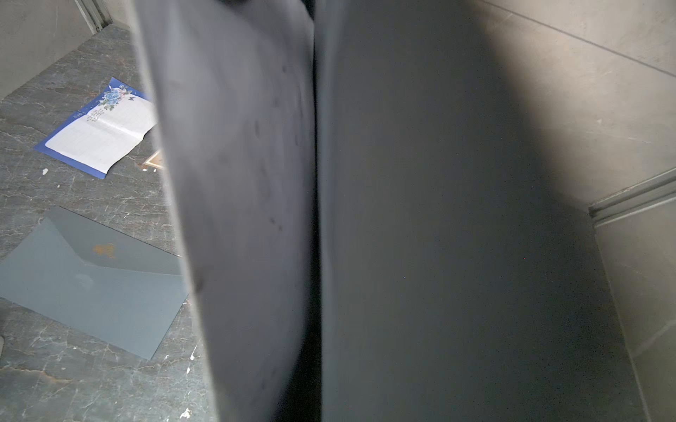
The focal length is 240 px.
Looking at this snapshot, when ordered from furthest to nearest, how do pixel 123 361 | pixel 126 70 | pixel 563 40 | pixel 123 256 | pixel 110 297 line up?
pixel 126 70 > pixel 563 40 > pixel 123 256 > pixel 110 297 > pixel 123 361

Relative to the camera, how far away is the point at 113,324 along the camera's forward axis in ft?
0.924

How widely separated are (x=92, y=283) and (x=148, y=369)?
0.413ft

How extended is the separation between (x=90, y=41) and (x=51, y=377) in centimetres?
55.4

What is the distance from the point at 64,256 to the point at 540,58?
72.8cm

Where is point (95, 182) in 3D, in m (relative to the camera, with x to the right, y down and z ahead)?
(-0.342, -0.041, 0.350)

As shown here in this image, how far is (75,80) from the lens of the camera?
0.420m

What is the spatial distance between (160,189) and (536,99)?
2.116 ft

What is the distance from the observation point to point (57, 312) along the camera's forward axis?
27.7 centimetres

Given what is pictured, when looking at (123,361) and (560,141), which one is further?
(560,141)

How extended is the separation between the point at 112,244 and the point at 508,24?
63.1 centimetres

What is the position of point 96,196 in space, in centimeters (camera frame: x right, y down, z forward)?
(-33.0, -2.0, 34.2)

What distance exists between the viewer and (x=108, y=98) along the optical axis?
1.357 feet

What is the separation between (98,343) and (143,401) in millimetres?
83

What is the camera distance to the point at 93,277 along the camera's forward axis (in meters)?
0.298

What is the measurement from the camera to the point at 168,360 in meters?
0.277

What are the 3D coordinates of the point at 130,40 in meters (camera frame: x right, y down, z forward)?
(-0.404, -0.331, 0.488)

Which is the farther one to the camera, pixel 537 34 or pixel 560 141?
pixel 560 141

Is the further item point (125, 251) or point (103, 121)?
point (103, 121)

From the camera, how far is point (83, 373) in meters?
0.259

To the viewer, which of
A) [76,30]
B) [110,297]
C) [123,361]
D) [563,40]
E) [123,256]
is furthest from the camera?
[76,30]

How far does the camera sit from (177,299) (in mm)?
305

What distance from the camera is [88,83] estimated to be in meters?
0.422
